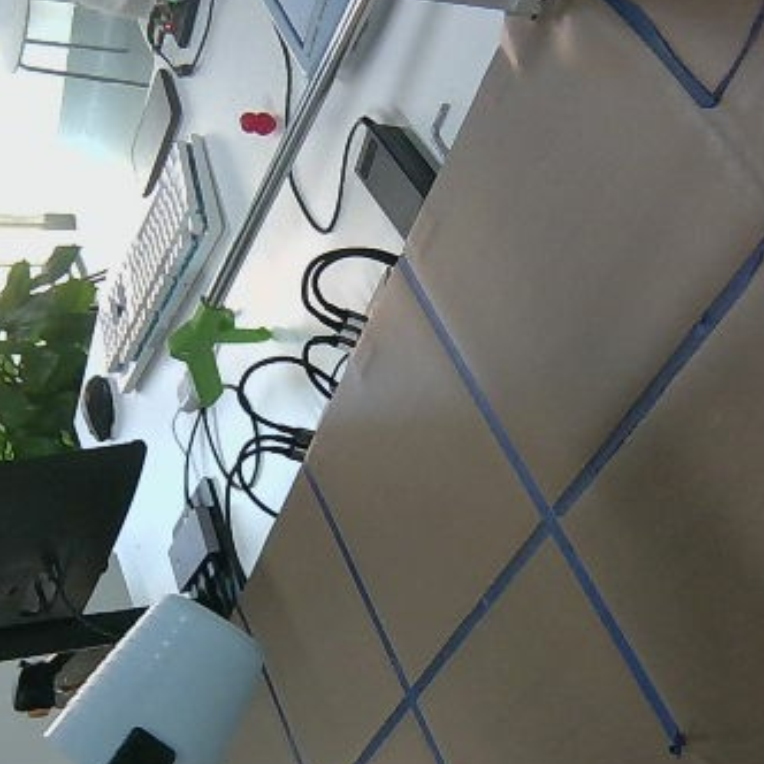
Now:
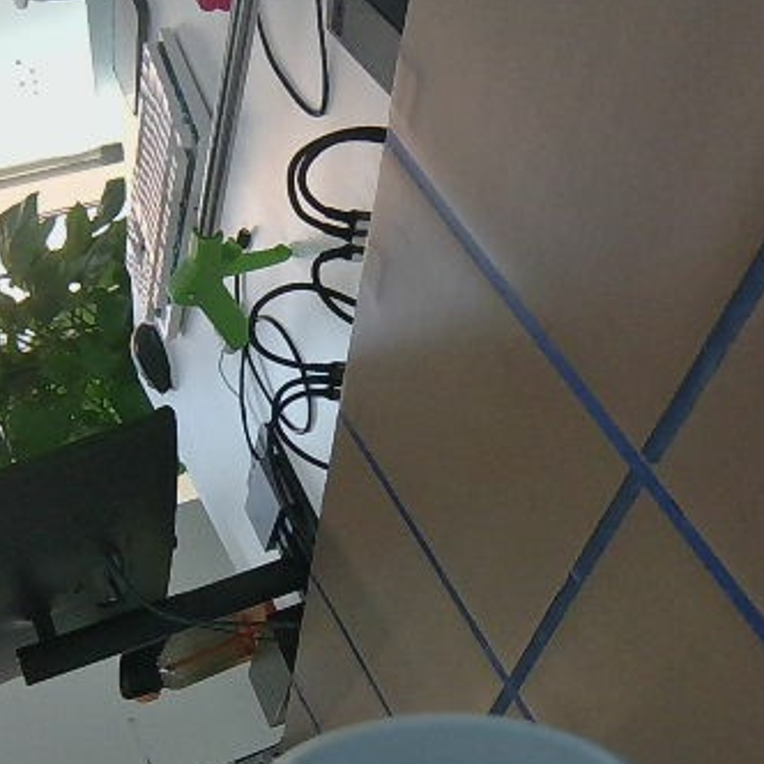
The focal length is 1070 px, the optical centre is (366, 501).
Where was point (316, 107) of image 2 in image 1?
[324, 225]
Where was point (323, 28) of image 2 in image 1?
[347, 169]
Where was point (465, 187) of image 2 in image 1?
[455, 306]
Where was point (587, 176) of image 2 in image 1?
[548, 313]
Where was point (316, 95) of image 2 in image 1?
[326, 216]
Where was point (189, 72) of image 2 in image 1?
[209, 173]
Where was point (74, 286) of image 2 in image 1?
[2, 335]
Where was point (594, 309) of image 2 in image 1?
[536, 404]
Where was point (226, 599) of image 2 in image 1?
hidden
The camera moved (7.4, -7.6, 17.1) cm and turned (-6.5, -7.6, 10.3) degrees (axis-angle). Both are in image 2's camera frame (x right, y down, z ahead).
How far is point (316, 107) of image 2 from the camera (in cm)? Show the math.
Same point in image 1: (324, 225)
Lens distortion: small
Corrected for the turn = (324, 225) rotated by (6.5, 7.6, -10.3) degrees = (405, 91)
Shift in x = 405 - 316 = 89 px
Pixels from centre = 405 - 366 = 39 px
Depth = (focal length · move right - pixels from centre · move ahead) / shift = (1070 · 7.4 - 39 · 17.1) / 89 = (7918 - 666.9) / 89 = 7251.1 / 89 = 81.5 cm
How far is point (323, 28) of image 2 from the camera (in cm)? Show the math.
Same point in image 1: (347, 169)
Lens distortion: small
Corrected for the turn = (347, 169) rotated by (6.5, 7.6, -10.3) degrees = (418, 26)
Shift in x = 418 - 323 = 95 px
Pixels from centre = 418 - 366 = 52 px
Depth = (focal length · move right - pixels from centre · move ahead) / shift = (1070 · 7.4 - 52 · 17.1) / 95 = (7918 - 889.2) / 95 = 7028.8 / 95 = 74.0 cm
